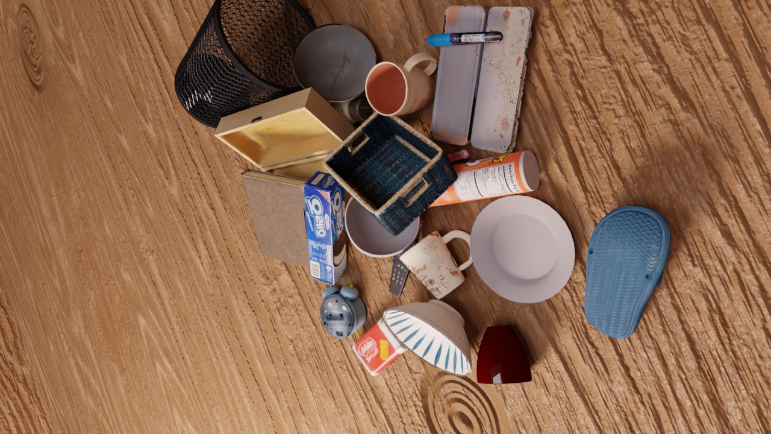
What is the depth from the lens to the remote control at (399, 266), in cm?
102.9
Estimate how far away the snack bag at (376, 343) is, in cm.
107.6
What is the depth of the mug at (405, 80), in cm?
89.9
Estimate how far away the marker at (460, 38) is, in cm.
84.2
